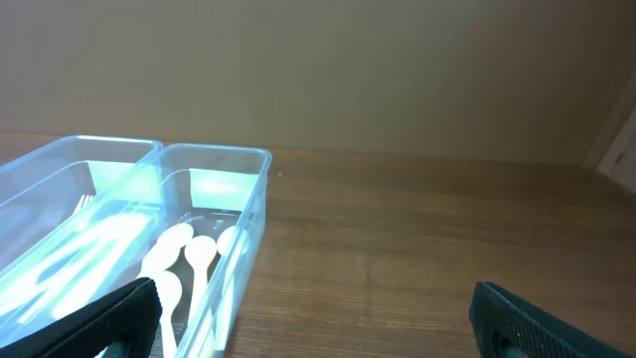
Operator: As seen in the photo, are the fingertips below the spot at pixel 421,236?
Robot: Yes.
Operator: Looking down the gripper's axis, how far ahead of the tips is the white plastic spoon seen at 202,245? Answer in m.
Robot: 0.229 m.
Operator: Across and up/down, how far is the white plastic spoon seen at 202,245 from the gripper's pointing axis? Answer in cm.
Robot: Left 13.0 cm; down 15.1 cm.
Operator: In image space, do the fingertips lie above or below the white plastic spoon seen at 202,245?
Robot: Below.
